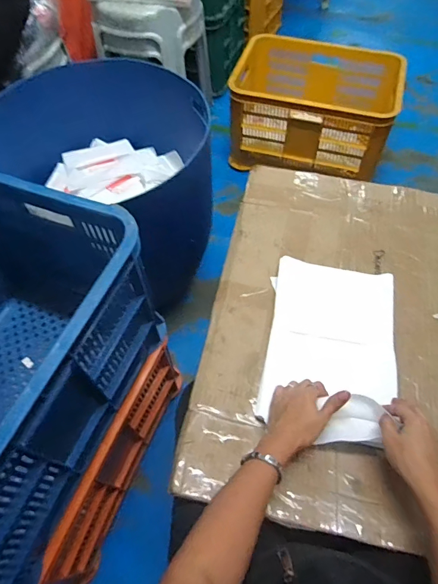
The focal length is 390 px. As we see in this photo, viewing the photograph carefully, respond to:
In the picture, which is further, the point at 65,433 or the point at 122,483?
the point at 122,483

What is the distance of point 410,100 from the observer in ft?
5.390

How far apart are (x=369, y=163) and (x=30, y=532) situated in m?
1.257

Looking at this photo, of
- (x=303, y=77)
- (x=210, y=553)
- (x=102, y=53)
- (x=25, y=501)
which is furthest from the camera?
(x=303, y=77)

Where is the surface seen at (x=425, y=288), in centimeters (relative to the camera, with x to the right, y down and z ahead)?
(38.5, -0.6, 72.6)

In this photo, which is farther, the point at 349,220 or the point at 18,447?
the point at 349,220

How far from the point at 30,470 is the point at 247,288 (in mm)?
438

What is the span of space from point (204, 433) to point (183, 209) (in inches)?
17.53

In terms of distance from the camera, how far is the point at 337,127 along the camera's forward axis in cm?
118.6

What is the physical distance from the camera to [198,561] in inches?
14.53

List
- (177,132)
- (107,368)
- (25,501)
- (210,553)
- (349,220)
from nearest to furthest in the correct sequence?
(210,553)
(25,501)
(107,368)
(349,220)
(177,132)

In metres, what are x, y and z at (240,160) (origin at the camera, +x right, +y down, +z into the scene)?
(0.077, -0.468, 1.384)

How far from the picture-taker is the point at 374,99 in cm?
133.7

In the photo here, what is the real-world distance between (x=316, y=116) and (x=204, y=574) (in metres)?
1.175

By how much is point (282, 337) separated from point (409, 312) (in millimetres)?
241

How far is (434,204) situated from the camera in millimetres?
822

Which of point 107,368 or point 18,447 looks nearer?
point 18,447

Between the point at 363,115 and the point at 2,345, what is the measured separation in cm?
109.4

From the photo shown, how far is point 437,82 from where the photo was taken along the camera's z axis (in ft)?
6.054

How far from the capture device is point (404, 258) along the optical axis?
75.7 centimetres

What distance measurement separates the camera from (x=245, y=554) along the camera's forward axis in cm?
41.1

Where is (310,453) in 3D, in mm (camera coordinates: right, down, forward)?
(134, 236, 570)

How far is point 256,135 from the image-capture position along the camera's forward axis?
127.6 cm
